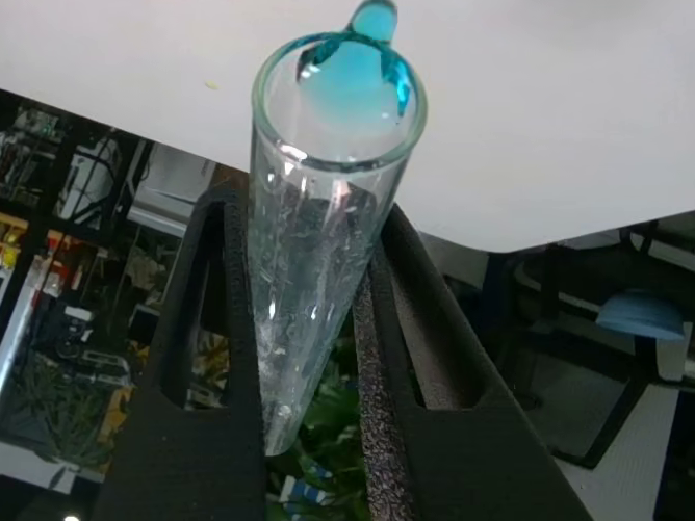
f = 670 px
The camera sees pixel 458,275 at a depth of 2.509 m.
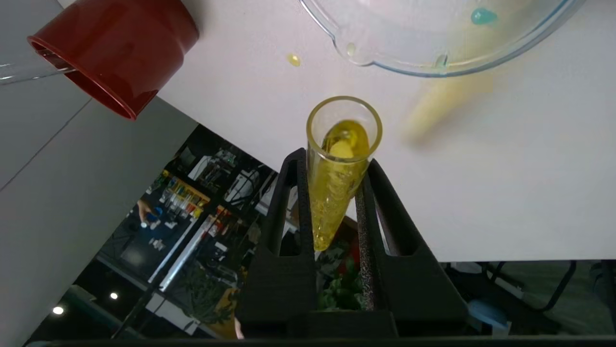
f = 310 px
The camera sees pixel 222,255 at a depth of 2.635 m.
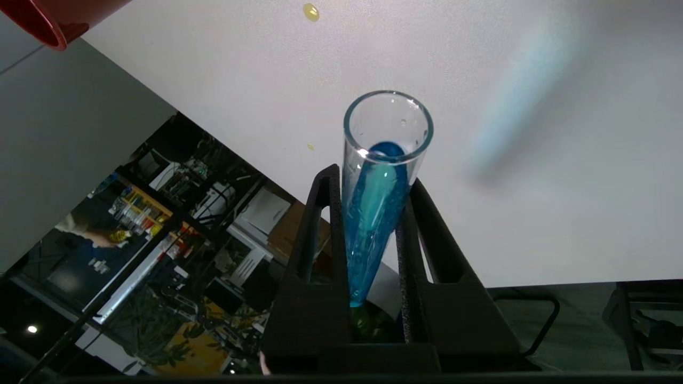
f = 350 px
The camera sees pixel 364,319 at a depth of 2.194 m.
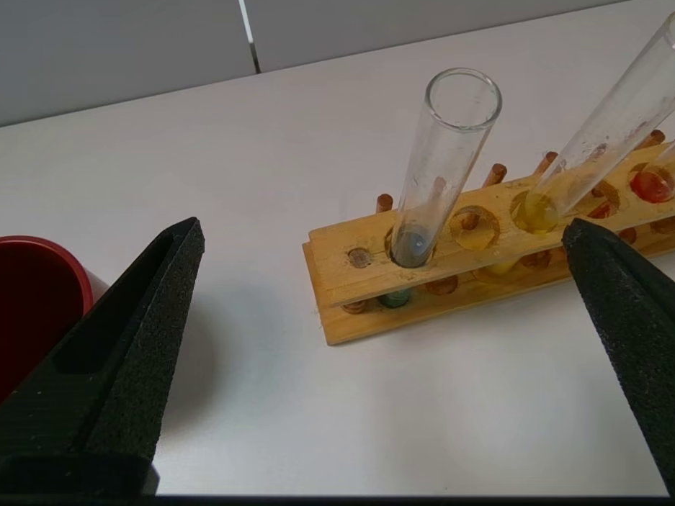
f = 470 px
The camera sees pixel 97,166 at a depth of 0.335 m.
